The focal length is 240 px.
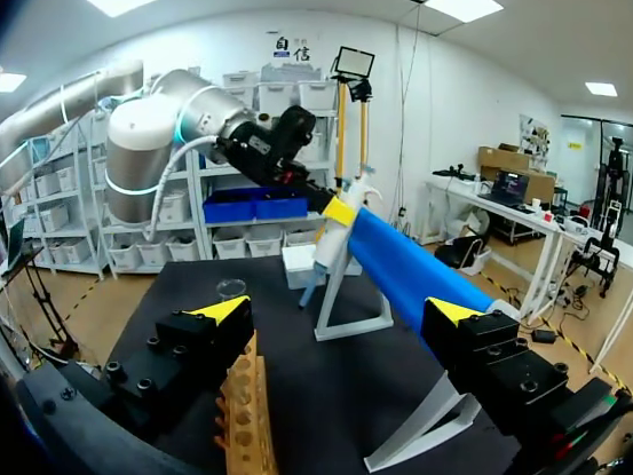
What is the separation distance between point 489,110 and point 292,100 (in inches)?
109.82

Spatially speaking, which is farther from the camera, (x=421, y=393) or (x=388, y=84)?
(x=388, y=84)

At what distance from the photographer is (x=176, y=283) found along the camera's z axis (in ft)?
2.093

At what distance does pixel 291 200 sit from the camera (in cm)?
184.0

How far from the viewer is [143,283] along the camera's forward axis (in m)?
1.870

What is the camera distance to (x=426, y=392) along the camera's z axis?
0.308 meters

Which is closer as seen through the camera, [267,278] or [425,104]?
[267,278]

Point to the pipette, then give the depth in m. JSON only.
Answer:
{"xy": [332, 236], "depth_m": 0.296}

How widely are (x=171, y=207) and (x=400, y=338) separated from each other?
1.923 m

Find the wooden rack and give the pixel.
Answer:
(248, 430)

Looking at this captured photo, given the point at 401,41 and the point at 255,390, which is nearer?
the point at 255,390

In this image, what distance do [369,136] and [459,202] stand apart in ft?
4.971

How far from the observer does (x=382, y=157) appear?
2.411m

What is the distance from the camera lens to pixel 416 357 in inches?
15.14

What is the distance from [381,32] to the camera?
1870 millimetres

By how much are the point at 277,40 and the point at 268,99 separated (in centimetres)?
89.3

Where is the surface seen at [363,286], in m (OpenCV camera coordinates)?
(0.122, 0.132, 0.625)

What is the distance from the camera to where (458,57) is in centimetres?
205.8

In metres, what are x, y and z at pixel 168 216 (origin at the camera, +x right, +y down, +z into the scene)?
(-1.248, -0.144, 1.758)
